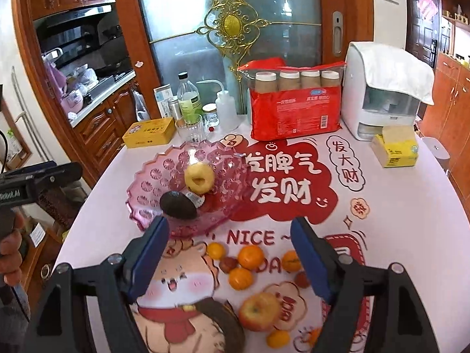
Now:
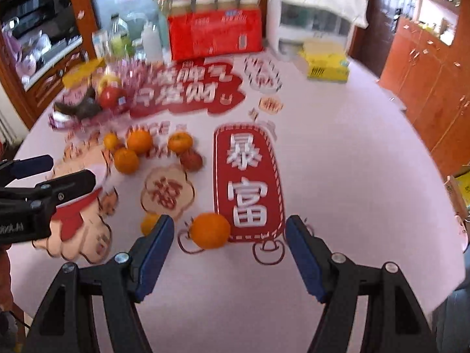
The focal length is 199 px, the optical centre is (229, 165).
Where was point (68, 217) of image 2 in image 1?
[173, 321]
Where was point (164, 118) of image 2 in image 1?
[265, 223]
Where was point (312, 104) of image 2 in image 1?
[391, 203]
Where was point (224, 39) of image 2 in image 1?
[308, 120]
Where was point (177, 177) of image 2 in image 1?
[290, 293]
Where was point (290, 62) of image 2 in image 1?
[368, 146]
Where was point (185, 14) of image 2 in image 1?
[269, 90]
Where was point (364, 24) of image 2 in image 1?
[432, 102]
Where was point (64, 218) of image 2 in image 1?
[168, 321]
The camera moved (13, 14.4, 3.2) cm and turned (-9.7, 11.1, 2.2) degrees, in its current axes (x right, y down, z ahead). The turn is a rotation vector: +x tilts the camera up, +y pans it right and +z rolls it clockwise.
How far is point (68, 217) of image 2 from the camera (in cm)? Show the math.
In image 1: (173, 321)
Lens distortion: too large to triangulate
Depth by eye ~ 24.2 cm
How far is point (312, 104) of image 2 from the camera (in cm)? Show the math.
In image 1: (391, 203)
Lens distortion: too large to triangulate
Depth by eye ~ 39.5 cm
